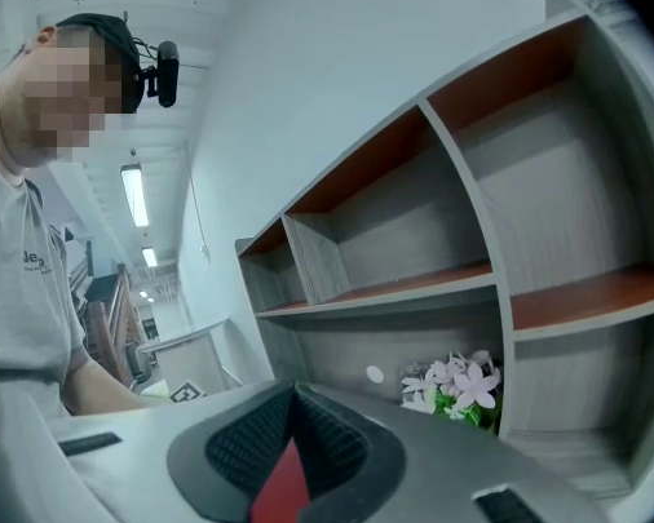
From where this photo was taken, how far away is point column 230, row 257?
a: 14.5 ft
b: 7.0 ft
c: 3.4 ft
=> c
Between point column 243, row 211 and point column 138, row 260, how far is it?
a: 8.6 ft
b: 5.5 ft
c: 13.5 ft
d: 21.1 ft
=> c
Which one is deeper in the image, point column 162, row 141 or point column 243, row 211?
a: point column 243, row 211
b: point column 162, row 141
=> b
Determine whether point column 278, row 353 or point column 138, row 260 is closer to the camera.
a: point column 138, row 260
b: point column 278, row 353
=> b
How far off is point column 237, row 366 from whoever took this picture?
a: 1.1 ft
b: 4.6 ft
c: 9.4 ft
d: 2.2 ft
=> b
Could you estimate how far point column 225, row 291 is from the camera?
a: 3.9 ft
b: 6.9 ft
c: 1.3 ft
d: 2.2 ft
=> a
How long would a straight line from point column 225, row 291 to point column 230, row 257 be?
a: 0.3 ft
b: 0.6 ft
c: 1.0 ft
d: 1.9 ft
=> c
